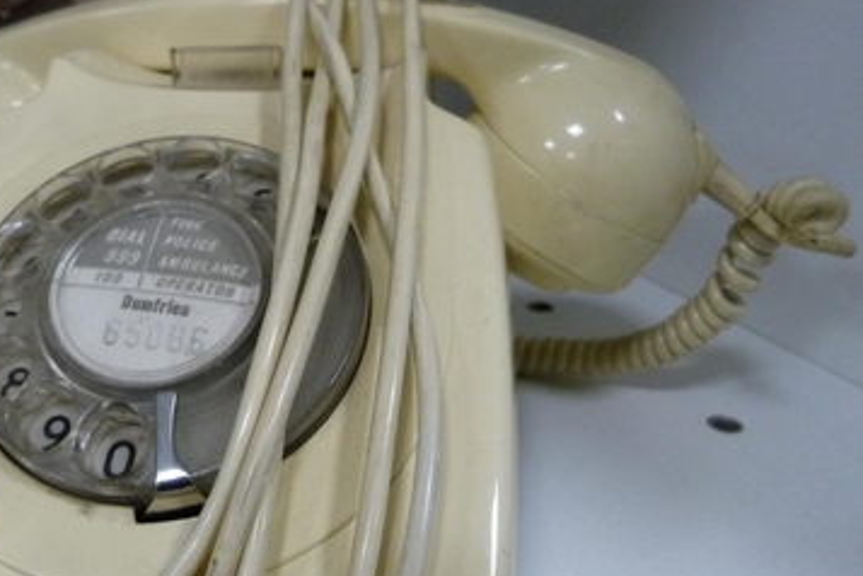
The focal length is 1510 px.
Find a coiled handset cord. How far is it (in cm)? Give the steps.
Pixel: (721, 289)
Edge pixels: (533, 378), (837, 192)
Apparent size = sqrt((837 - 533)^2 + (378 - 192)^2) = 356 px
Real size: about 10.2 cm
Depth = focal length * real size / apparent size = 1510 * 10.2 / 356 = 43.3 cm
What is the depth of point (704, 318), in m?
0.439
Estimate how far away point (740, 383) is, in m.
0.489
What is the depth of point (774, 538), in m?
0.414
